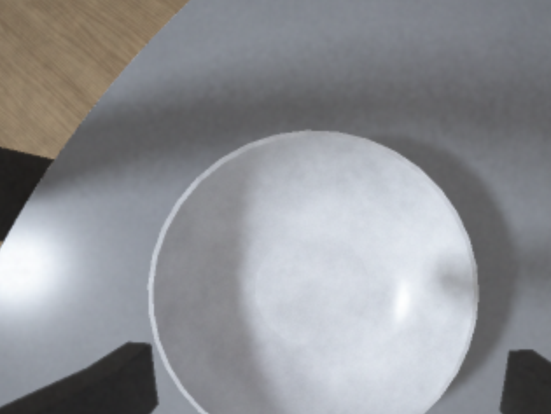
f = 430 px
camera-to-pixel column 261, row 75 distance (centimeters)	29.1
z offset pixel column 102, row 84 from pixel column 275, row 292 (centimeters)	91.9
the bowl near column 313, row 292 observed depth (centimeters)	27.9
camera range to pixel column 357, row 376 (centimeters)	26.6
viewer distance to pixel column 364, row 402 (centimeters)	25.2
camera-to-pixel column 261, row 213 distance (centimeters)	27.7
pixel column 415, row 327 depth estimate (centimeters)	26.0
